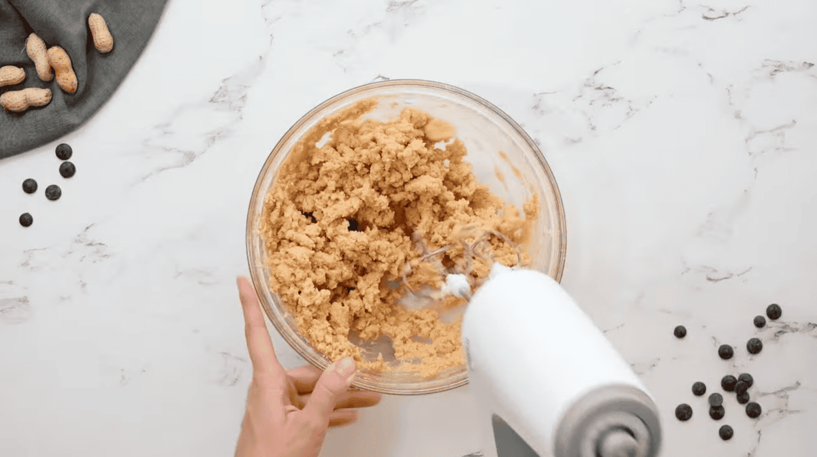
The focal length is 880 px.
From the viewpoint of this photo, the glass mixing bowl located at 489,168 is 69.3 cm away.
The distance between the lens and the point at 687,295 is 70.8 cm.
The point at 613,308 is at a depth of 70.4 cm.
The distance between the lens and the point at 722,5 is 71.1 cm.
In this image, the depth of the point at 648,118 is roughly 70.8 cm.
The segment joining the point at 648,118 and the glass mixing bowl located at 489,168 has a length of 13.6 cm.
